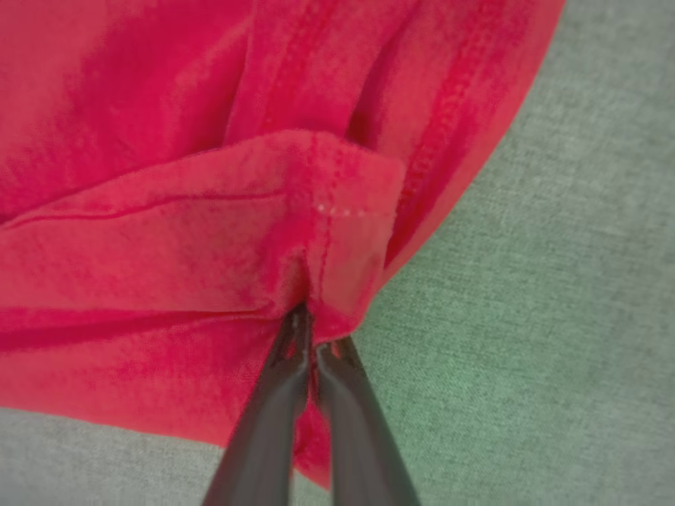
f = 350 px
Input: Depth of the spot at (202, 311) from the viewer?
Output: Estimated at 3.5in.
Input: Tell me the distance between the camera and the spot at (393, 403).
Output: Roughly 4.0in.
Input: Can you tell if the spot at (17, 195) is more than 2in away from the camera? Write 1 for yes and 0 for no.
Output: 1
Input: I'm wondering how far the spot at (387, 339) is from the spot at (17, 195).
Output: roughly 4.2in
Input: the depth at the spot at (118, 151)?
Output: Maybe 3.1in.
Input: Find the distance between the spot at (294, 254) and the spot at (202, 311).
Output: It comes to 1.3in.
